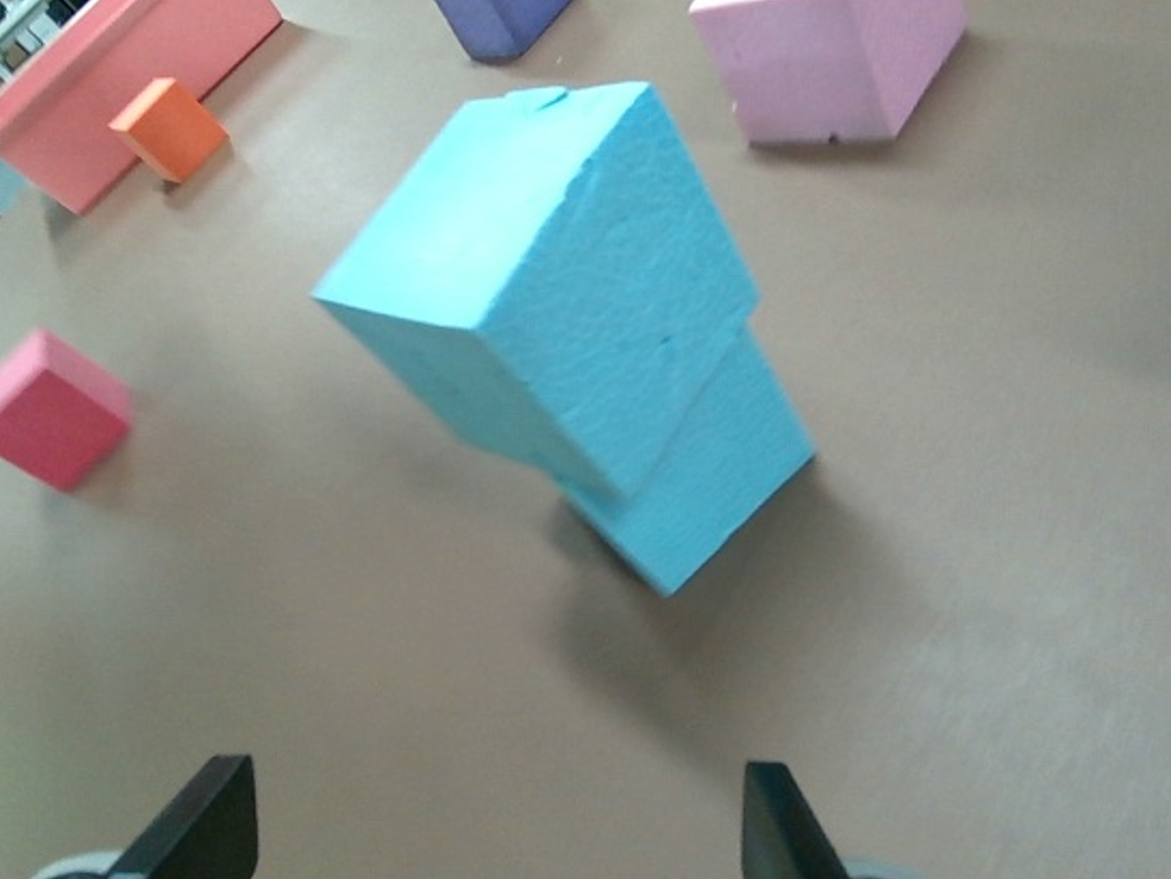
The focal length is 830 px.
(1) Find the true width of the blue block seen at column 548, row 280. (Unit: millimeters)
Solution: I'd say 88 mm.
